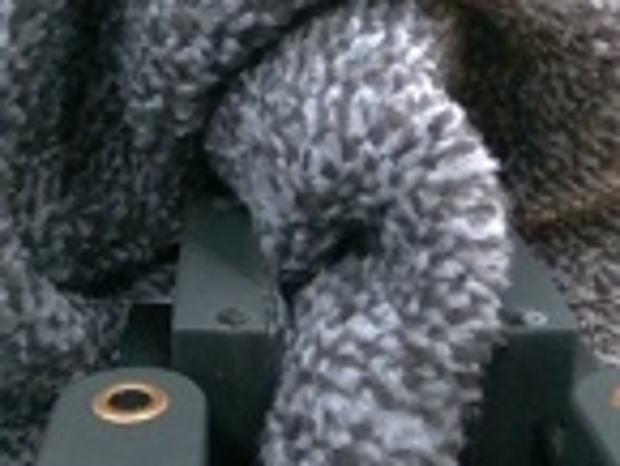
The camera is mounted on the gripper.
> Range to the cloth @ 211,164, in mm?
92 millimetres
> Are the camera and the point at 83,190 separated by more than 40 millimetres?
yes
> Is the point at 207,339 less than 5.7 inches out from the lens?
yes
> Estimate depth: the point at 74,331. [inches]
3.6 inches
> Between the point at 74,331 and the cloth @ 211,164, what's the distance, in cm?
2.1 centimetres
